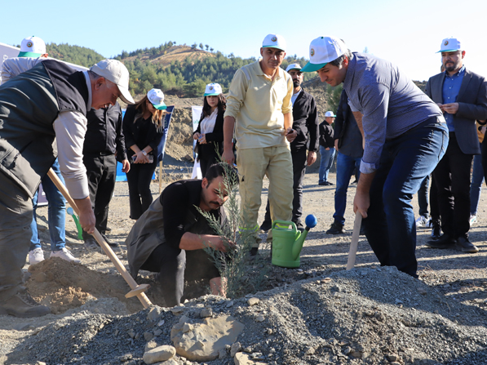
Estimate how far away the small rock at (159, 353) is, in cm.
204.3
